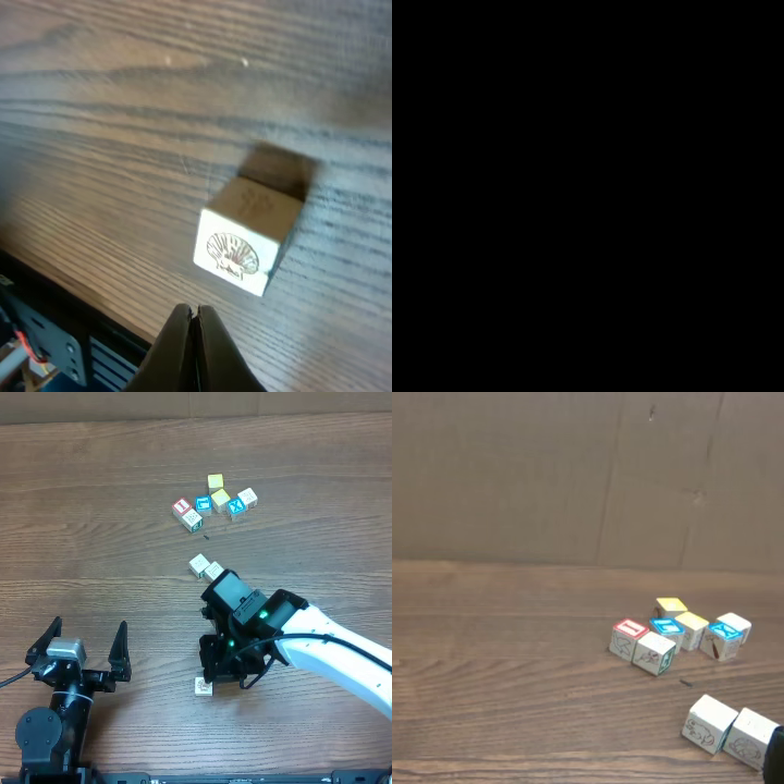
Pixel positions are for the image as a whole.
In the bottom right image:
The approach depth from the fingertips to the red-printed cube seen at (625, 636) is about 0.285 m.
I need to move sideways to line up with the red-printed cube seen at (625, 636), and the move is 0.075 m to the right.
